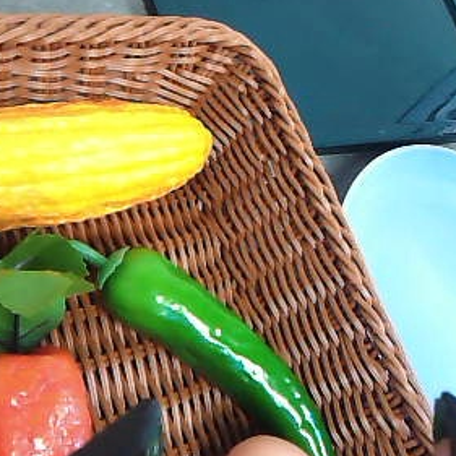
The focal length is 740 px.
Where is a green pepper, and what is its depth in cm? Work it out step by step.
Location: (148, 291)
Edges: (206, 375), (248, 326)
Span in the image = sqrt((248 - 206)^2 + (375 - 326)^2) = 65 px
True span: about 2.6 cm
Distance = focal length * true span / span in the image = 740 * 2.6 / 65 = 29.6 cm
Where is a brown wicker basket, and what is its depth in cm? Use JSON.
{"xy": [257, 229], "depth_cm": 34.5}
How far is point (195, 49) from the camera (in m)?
0.331
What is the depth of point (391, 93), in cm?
48.4
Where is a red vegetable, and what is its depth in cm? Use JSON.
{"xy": [21, 404], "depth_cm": 23.9}
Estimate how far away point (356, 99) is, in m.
0.461
